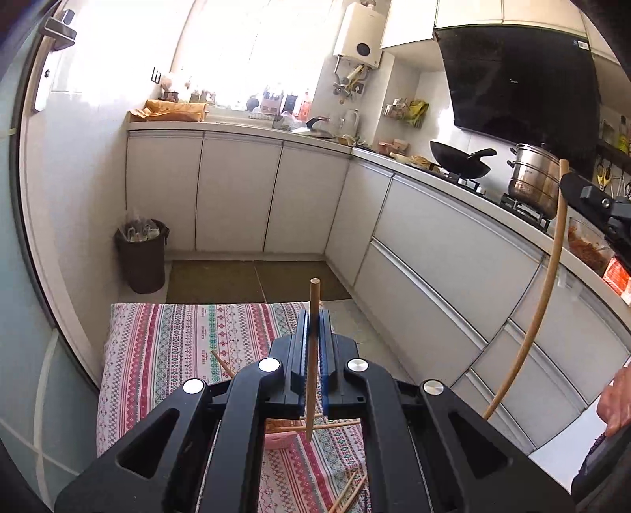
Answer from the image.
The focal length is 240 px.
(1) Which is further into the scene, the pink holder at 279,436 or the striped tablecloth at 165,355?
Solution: The striped tablecloth.
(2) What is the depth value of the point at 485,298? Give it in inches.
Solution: 24.1 inches.
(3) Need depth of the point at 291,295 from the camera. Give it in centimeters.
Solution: 126.9 centimeters.
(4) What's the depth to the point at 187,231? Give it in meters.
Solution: 1.170 meters.
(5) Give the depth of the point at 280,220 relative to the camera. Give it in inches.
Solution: 53.2 inches.
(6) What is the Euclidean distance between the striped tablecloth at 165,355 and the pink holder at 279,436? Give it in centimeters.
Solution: 31.6 centimeters.
